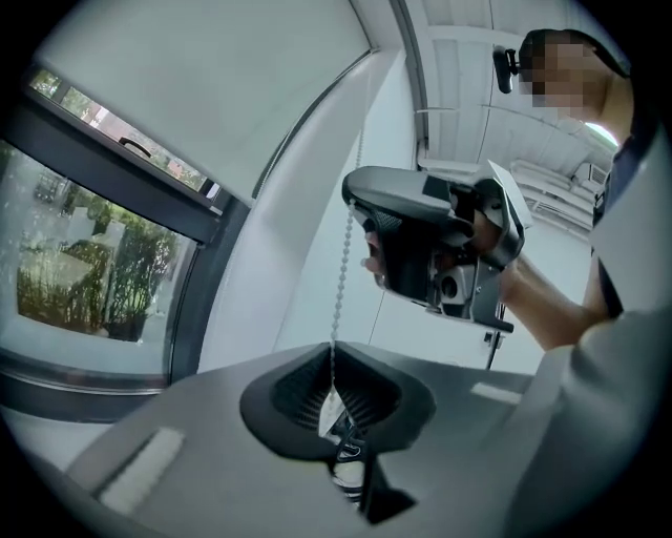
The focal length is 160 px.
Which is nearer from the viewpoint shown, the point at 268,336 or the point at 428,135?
the point at 268,336

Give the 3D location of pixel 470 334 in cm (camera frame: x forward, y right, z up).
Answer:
(111.4, 129.1, -63.6)

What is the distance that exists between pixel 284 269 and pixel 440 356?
1.62m

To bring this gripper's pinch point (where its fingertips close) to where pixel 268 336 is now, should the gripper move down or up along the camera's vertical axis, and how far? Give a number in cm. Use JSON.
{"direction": "down", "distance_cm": 6.0}

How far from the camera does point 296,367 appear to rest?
7.2 centimetres

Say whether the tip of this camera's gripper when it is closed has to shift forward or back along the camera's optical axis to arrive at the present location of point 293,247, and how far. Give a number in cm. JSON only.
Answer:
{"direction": "forward", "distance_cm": 14.7}

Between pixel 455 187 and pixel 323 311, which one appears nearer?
pixel 455 187

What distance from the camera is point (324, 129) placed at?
0.34 meters

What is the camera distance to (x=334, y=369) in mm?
97

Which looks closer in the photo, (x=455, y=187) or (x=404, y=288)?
(x=455, y=187)

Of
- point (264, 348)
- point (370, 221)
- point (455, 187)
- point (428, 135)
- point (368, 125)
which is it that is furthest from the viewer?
point (428, 135)

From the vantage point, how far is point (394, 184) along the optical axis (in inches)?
3.93

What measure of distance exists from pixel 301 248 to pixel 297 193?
12.6cm

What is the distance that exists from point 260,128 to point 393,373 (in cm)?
52.4

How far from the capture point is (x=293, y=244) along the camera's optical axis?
25.9 cm

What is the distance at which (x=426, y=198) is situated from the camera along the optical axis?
0.311ft

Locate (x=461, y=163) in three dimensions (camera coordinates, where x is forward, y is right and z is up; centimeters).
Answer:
(117.1, 132.5, 104.3)

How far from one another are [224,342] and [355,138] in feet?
1.68

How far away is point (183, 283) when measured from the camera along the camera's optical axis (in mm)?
373

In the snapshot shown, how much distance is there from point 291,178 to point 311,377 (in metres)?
0.37

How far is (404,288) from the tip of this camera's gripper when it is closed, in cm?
7.7

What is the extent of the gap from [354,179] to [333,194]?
0.16 meters

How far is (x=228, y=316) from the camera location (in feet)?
0.96

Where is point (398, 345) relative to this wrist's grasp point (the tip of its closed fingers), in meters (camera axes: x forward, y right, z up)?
(1.217, 0.622, -0.690)

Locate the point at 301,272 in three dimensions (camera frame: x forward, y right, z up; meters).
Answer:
(0.235, -0.044, -0.010)

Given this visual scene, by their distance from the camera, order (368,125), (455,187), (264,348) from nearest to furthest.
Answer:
(455,187) → (264,348) → (368,125)

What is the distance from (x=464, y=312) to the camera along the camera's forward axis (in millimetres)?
99
